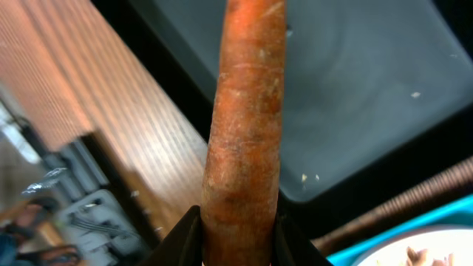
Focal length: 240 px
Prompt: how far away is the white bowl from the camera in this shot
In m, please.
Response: 0.192m.

